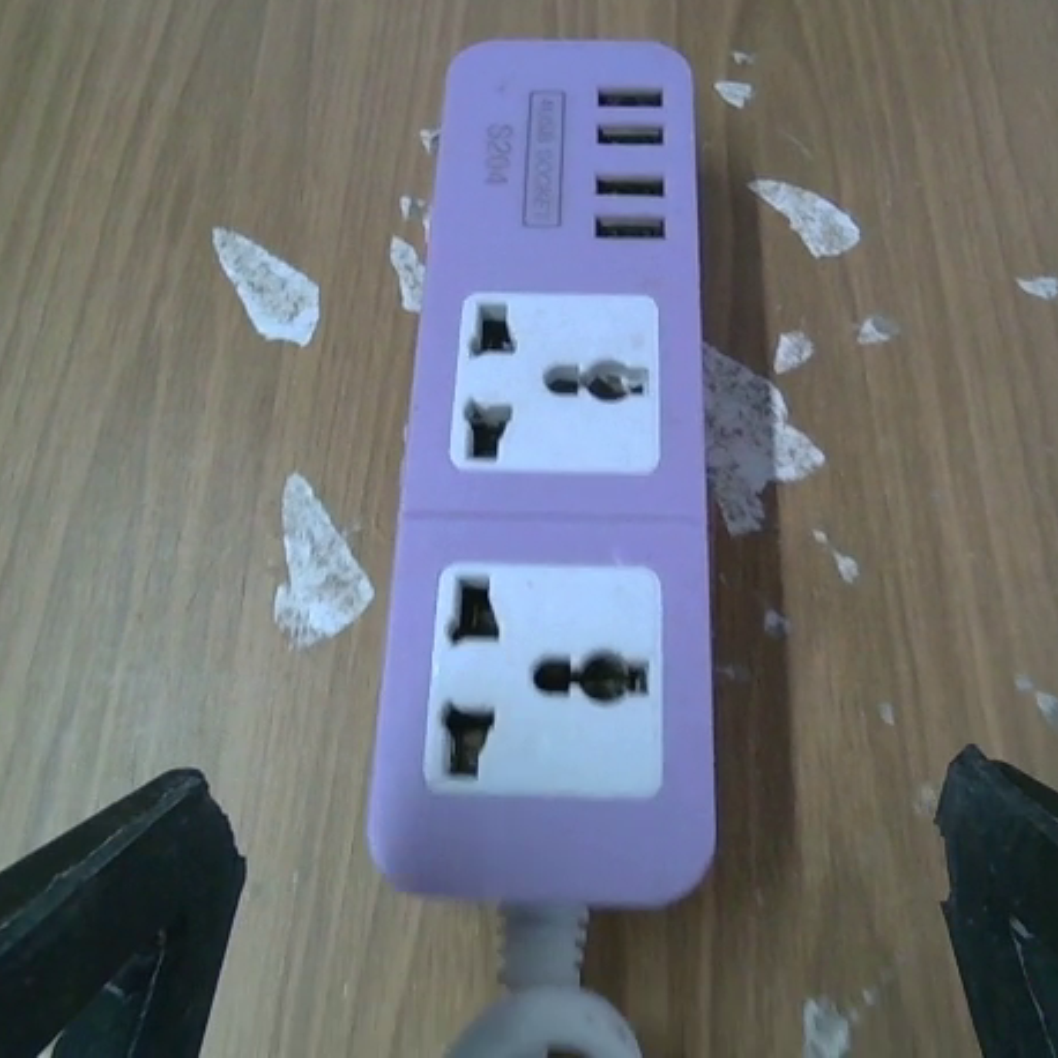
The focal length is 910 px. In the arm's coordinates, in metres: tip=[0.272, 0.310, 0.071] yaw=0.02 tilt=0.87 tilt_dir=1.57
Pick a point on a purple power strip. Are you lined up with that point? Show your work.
Purple power strip: pixel (546, 698)
Where the gripper would land if it went straight down: (583, 836)
Offset right in the picture: about -0.005 m
Offset up in the picture: about 0.019 m
Picture right, in the arm's axes = (cos(yaw), sin(yaw)) = (cos(0.02), sin(0.02)) = (1.000, 0.020)
Picture up, in the arm's axes = (-sin(yaw), cos(yaw)) = (-0.020, 1.000)
Move = offset right * picture right + offset up * picture up = -0.005 * (1.000, 0.020) + 0.019 * (-0.020, 1.000) = (-0.005, 0.019) m
New position = tip + move = (0.272, 0.310) + (-0.005, 0.019) = (0.267, 0.329) m
Length of the move = sqrt((-0.005)^2 + 0.019^2) = 0.01965 m
Lined up (within 0.02 m)? 0.01965 < 0.02, so yes
